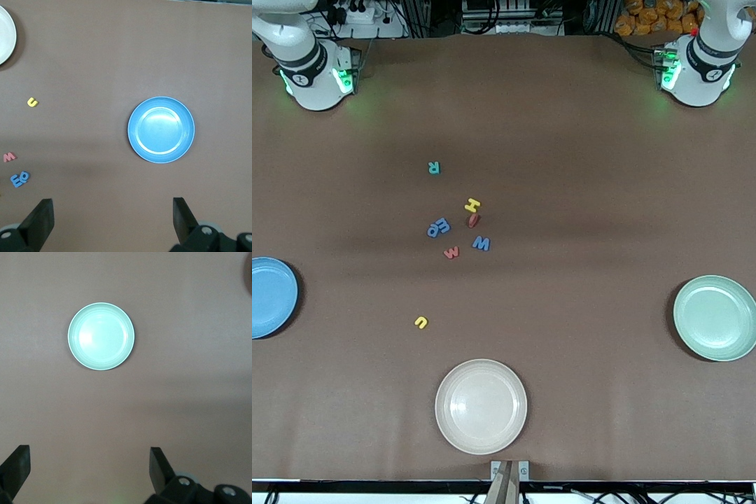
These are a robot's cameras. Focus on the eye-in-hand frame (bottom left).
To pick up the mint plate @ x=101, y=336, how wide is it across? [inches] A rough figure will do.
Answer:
8 inches
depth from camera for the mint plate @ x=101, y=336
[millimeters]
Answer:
630 millimeters
